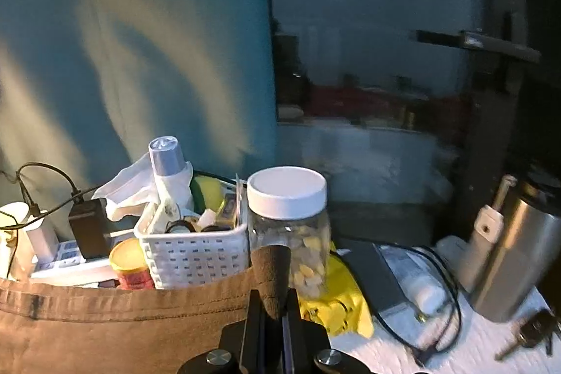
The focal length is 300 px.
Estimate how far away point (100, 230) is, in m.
0.327
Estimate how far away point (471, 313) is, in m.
0.281
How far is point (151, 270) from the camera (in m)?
0.264
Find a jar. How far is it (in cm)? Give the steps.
Position in the image: (287, 199)
Opposite edges: (249, 235), (330, 230)
Apparent size = sqrt((330 - 249)^2 + (235 - 230)^2) = 81 px
Actual size: about 6.8 cm
Depth = focal length * actual size / apparent size = 300 * 6.8 / 81 = 25.2 cm
